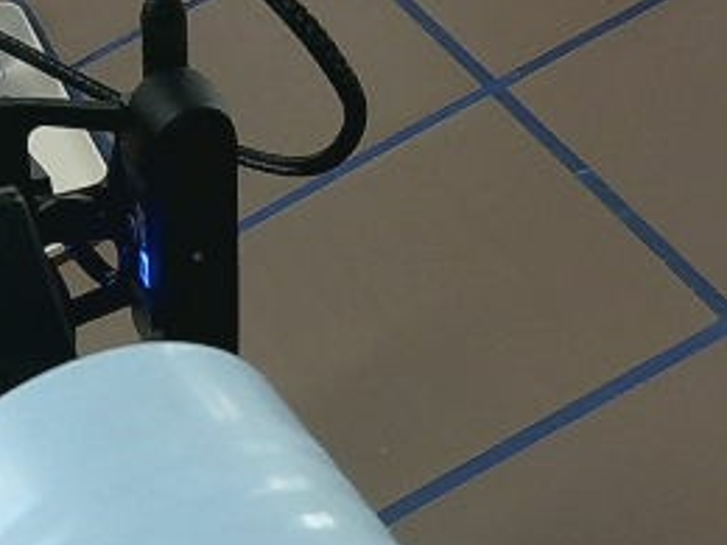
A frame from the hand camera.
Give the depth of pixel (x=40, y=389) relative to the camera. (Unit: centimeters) Around 17.3 cm.
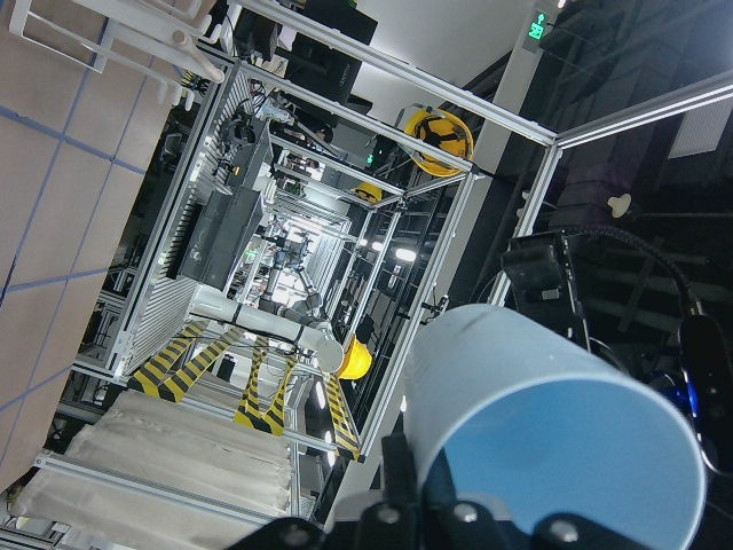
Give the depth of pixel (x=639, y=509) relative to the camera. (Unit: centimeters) Around 16.2 cm.
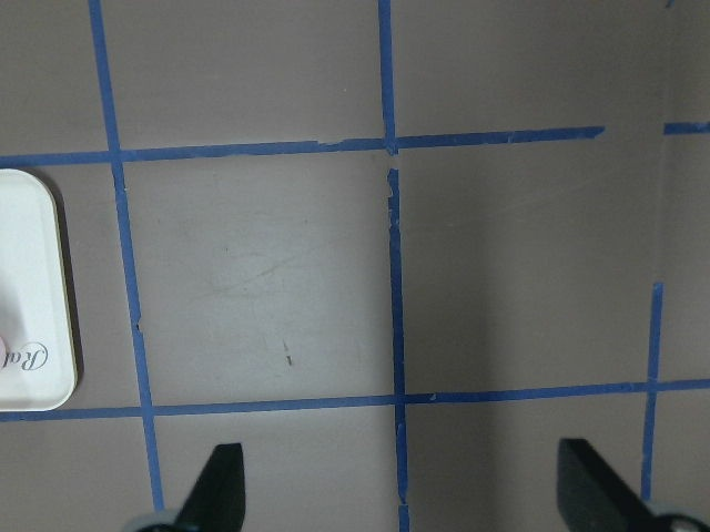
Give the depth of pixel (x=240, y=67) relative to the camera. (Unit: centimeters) Around 43.5 cm.
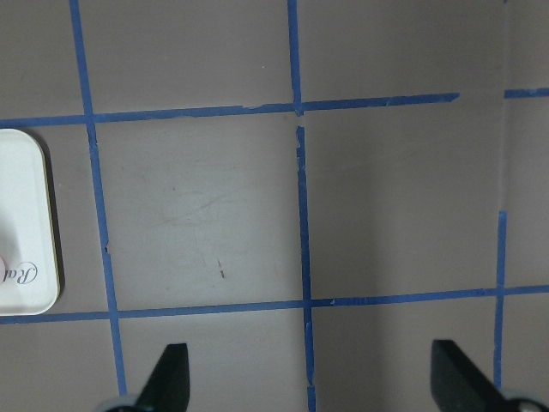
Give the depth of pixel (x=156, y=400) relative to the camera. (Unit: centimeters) Around 11.1 cm.
